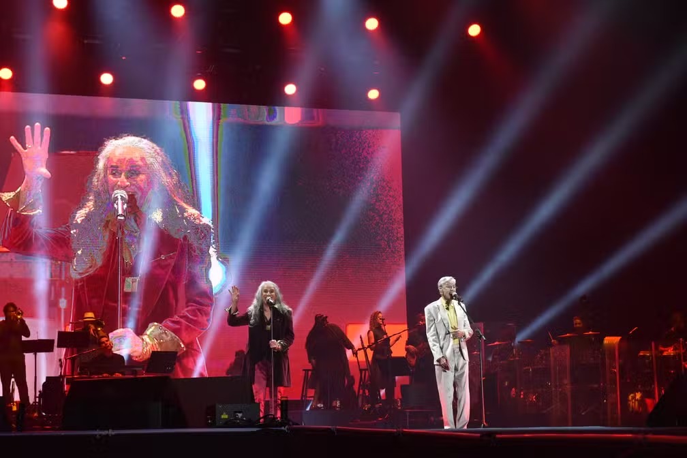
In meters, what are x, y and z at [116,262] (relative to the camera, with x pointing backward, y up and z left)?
(-11.33, -0.48, 3.20)

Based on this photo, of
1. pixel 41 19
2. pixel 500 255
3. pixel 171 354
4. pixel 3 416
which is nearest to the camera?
pixel 3 416

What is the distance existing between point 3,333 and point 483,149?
737cm

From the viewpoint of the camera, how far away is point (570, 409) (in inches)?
409

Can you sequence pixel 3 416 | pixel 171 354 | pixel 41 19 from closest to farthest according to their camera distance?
pixel 3 416, pixel 171 354, pixel 41 19

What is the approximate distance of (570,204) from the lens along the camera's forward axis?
12.1 meters

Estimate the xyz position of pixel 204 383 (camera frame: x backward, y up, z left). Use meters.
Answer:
(-4.73, -0.91, 0.82)

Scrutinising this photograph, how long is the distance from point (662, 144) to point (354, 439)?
9.16m

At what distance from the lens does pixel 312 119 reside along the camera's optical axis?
40.0ft

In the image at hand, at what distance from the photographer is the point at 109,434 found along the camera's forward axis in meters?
3.47

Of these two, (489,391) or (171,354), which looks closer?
(171,354)

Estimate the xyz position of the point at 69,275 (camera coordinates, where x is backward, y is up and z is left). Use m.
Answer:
(-11.14, -0.64, 3.80)

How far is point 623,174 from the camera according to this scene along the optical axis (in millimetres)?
11648

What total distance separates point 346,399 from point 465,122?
15.3 ft

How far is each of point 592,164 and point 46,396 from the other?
26.6 feet

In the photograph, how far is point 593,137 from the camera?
11742mm

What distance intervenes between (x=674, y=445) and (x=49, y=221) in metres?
10.1

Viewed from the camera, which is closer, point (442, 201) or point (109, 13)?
point (109, 13)

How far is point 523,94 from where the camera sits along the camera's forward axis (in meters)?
12.1

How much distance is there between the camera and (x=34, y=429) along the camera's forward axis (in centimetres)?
789

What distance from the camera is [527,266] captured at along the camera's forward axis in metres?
12.5

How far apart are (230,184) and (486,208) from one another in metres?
4.05
